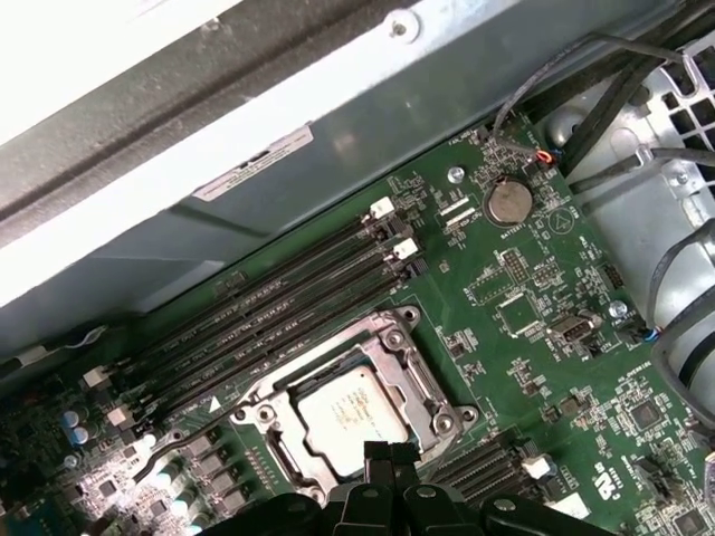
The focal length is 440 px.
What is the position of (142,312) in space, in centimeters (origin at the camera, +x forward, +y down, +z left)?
(20.7, 1.8, 10.1)

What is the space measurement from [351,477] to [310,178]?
141 millimetres

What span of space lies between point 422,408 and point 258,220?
0.114m

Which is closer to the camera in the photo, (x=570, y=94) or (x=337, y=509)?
(x=337, y=509)

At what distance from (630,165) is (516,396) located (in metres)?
0.131

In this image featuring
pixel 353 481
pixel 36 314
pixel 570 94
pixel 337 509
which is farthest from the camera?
pixel 570 94

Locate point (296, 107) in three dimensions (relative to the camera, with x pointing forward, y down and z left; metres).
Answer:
(0.061, -0.023, 0.008)

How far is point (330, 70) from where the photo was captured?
2.39 inches

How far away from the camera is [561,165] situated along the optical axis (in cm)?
22.0

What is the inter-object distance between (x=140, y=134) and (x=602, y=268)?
207 millimetres

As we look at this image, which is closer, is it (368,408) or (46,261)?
(46,261)

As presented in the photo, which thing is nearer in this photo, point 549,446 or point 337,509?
point 337,509

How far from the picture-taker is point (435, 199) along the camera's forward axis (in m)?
0.209

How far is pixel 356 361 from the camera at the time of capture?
0.676 ft

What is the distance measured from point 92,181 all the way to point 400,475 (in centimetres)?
10.8

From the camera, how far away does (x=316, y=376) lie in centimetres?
20.8

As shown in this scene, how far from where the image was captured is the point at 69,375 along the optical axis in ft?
0.692

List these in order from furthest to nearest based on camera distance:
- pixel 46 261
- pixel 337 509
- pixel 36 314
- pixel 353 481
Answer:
pixel 353 481 > pixel 36 314 > pixel 337 509 > pixel 46 261

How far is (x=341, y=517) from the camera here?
101mm

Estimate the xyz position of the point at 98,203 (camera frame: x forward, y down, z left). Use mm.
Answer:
(61, -10, 36)

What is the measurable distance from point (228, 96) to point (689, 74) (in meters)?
0.219

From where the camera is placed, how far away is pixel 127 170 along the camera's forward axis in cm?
6.1

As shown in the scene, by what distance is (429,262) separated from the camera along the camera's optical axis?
210 millimetres
